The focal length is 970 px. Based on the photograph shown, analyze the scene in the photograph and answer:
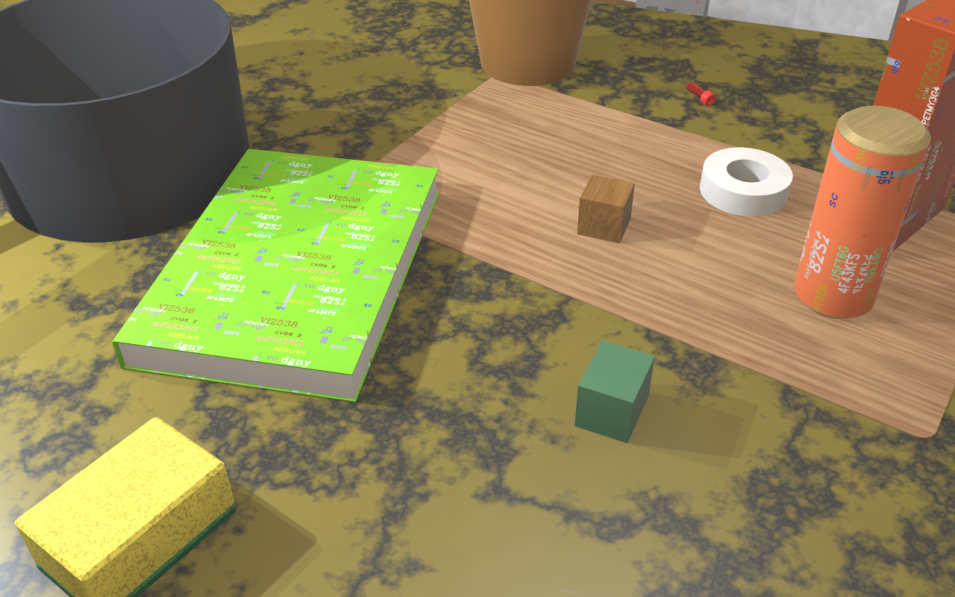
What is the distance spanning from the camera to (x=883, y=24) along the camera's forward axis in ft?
9.328

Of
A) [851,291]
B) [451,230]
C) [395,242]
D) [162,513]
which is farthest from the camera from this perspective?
[451,230]

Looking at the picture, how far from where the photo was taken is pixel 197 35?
0.797 metres

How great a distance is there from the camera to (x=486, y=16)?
851 millimetres

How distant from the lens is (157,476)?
497mm

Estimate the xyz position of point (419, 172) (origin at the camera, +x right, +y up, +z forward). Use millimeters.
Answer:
(-44, 96, 738)

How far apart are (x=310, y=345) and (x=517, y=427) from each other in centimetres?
13.6

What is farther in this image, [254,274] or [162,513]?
[254,274]

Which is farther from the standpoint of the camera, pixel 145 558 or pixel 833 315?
pixel 833 315

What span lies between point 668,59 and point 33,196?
1.883 feet

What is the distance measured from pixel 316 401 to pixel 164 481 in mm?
119

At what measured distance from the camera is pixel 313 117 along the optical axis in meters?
0.850

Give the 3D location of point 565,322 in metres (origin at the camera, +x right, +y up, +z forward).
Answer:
(0.058, -0.016, 0.644)

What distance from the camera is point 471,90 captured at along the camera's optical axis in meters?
0.884

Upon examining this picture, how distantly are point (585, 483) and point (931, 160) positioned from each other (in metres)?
0.337

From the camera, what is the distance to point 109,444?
56.7 cm

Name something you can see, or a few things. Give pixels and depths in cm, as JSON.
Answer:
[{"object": "can", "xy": [859, 210], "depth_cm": 58.5}, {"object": "block", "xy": [614, 391], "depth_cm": 54.9}]

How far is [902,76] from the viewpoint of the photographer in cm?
61.7
